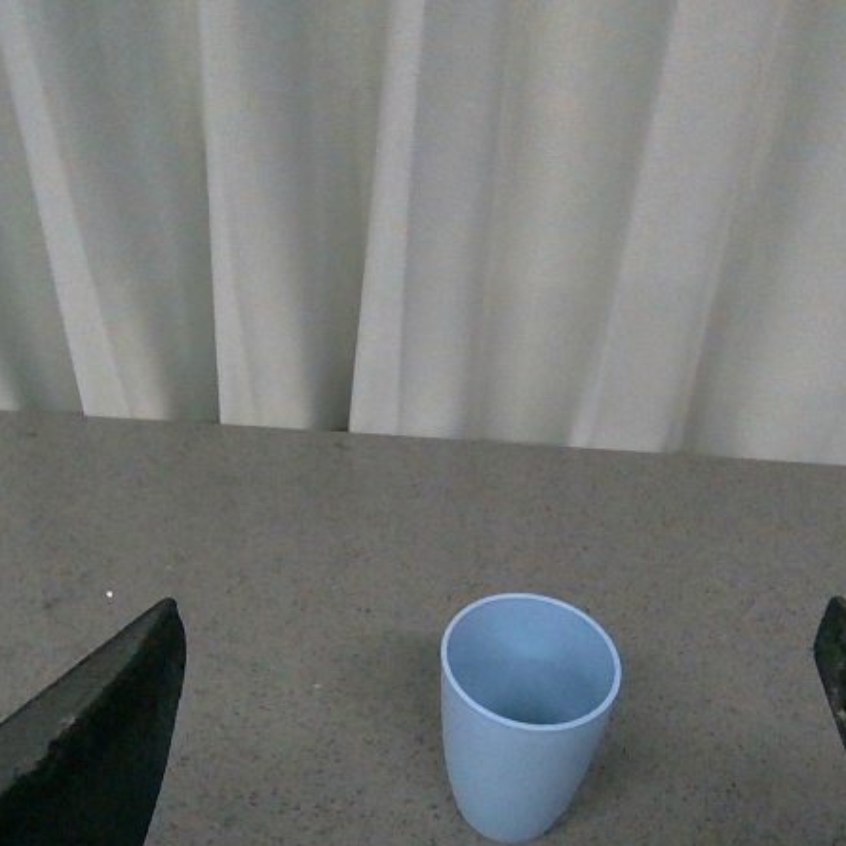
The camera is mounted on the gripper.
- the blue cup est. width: 0.070m.
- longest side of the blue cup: 0.113m.
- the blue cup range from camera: 0.377m.
